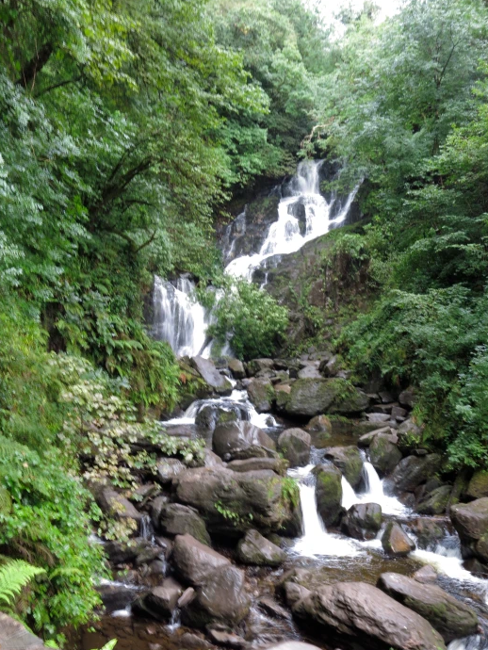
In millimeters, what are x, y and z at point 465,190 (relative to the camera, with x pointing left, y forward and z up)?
(-5810, 11361, 3514)

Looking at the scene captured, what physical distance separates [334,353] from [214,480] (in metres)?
9.60

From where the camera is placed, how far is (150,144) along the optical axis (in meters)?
8.19

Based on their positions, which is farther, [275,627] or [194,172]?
[194,172]

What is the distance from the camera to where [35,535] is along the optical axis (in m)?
3.41

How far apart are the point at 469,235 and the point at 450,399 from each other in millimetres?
4914

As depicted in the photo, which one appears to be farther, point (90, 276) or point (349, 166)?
point (349, 166)

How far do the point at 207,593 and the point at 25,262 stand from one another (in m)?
4.59

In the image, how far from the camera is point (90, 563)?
12.5 feet

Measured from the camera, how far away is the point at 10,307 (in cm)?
542

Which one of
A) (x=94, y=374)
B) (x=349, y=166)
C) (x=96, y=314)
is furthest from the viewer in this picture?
(x=349, y=166)

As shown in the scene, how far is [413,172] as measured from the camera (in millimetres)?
13483

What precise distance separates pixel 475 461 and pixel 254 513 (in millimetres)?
3951

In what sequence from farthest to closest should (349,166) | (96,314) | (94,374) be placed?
(349,166), (96,314), (94,374)

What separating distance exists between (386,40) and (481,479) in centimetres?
1453

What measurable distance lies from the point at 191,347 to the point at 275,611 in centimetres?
1153

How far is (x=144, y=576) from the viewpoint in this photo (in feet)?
18.0

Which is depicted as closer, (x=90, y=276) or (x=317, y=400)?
(x=90, y=276)

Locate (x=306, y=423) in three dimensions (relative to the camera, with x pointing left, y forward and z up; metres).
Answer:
(-1.70, 11.80, -2.67)

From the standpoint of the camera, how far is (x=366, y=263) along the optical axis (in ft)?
56.6

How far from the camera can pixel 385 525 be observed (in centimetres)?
724

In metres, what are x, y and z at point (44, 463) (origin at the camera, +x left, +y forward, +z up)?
(1.85, 4.08, -1.29)

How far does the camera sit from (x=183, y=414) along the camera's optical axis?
11276mm
